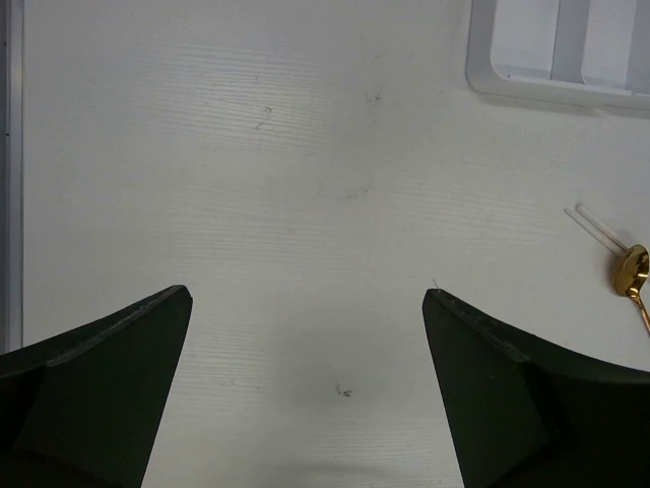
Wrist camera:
- What's the lateral misalignment of the thin white stick near (581, 208) relative to the jaws? I need it in cm. Answer in JSON. Count right as positive.
- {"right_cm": 26.4}
- The gold spoon, left or right of the fingertips, and how much? I need it in cm. Answer in JSON. Use signs: + is right.
- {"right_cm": 31.4}
- By how much should the gripper move forward to bring its tips level with the thin white stick near (581, 208)? I need it in cm. Answer in JSON.
- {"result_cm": 20.1}
- How far to go forward till I'm level with the gold spoon? I need it in cm. Answer in JSON.
- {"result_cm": 15.0}
